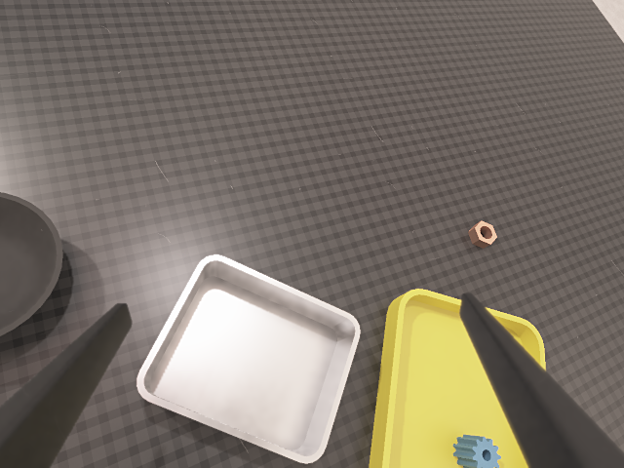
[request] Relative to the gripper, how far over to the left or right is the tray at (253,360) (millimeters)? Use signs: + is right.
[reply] -35
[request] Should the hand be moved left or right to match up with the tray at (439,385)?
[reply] right
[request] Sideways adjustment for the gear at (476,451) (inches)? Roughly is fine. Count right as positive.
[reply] 4
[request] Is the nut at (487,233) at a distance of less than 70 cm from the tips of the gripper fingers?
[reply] Yes.
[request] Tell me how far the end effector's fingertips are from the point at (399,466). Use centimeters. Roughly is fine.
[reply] 20
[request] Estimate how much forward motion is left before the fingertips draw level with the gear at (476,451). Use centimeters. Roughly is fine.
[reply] 7
